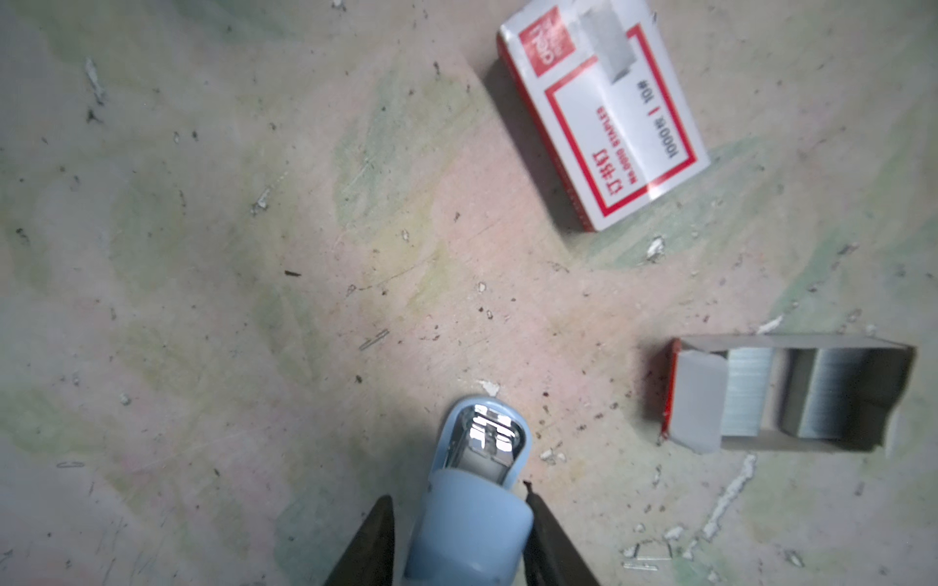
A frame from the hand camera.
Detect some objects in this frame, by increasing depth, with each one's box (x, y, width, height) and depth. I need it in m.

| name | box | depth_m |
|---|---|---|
| white red staple box | [498, 0, 211, 231] | 0.078 |
| open cardboard box | [662, 335, 254, 118] | 0.094 |

